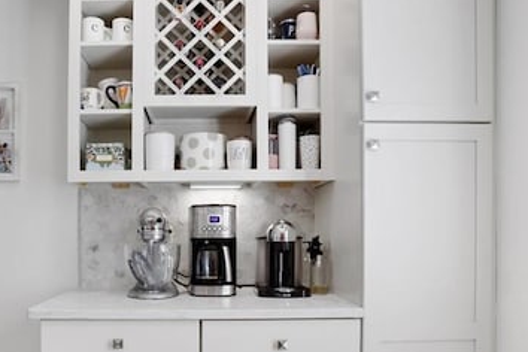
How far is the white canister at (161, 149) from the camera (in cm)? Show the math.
Edges: (160, 131), (160, 171)
True span ≈ 16.0 cm
Span in pixels = 171 − 131 = 40 px
Focal length ≈ 480 px
Depth = focal length × true span ÷ span in pixels = 480 × 16.0 ÷ 40 = 192.0 cm
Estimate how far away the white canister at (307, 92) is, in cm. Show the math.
Edges: (308, 74), (308, 110)
True span ≈ 14.2 cm
Span in pixels = 110 − 74 = 36 px
Depth = focal length × true span ÷ span in pixels = 480 × 14.2 ÷ 36 = 189.3 cm
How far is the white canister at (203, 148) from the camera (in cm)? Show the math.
Edges: (179, 150), (225, 150)
True span ≈ 18.4 cm
Span in pixels = 225 − 179 = 46 px
Depth = focal length × true span ÷ span in pixels = 480 × 18.4 ÷ 46 = 192.0 cm
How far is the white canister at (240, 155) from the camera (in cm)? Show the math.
Edges: (239, 137), (239, 170)
True span ≈ 13.1 cm
Span in pixels = 170 − 137 = 33 px
Depth = focal length × true span ÷ span in pixels = 480 × 13.1 ÷ 33 = 190.5 cm
